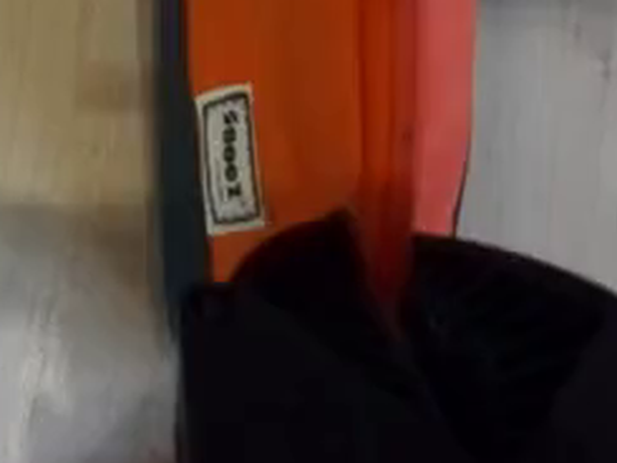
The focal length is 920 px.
Which has the lower depth value, the point at (305, 159) or the point at (547, 217)?
=> The point at (305, 159)
Which has the lower depth value, the point at (202, 41) or the point at (562, 36)?
=> The point at (202, 41)
How far from the camera would you say the point at (585, 235) is? [millimeters] Don't use digits.
=> Three hundred six millimetres
how far is the point at (585, 235) from the point at (562, 36) in real life
[millimeters] Don't use digits.
=> Sixty-five millimetres
